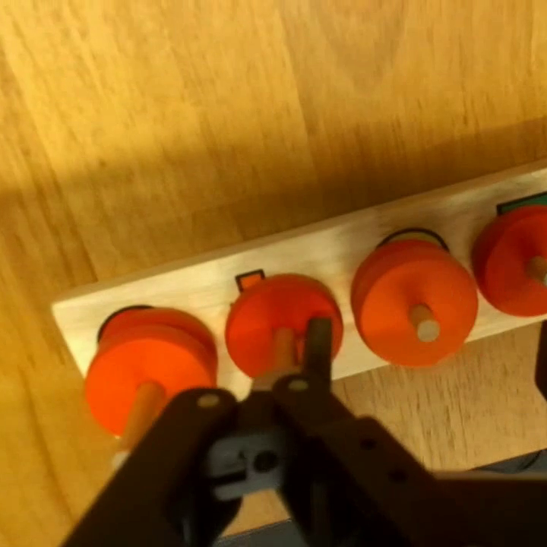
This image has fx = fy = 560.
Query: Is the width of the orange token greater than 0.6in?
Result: Yes
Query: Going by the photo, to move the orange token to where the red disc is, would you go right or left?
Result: Left
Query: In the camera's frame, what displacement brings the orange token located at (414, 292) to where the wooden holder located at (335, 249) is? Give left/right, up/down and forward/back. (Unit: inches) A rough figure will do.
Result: Left: 1in; up: 1in; forward: 1in
